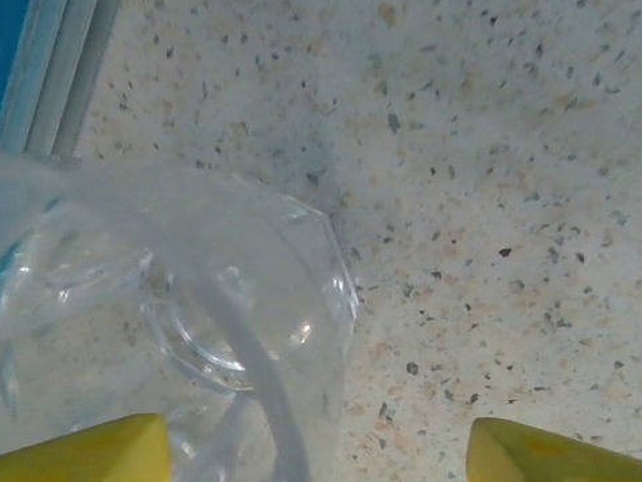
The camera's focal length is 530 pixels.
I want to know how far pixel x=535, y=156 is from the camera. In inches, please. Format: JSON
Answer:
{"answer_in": 5.2}
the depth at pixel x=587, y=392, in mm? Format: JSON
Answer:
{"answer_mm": 134}
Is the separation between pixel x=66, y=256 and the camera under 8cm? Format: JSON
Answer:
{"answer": false}
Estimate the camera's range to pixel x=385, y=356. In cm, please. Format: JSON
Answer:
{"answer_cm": 14.6}
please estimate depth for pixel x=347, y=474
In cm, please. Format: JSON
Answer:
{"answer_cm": 15.2}
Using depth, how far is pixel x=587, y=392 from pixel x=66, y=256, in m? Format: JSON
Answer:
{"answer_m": 0.154}
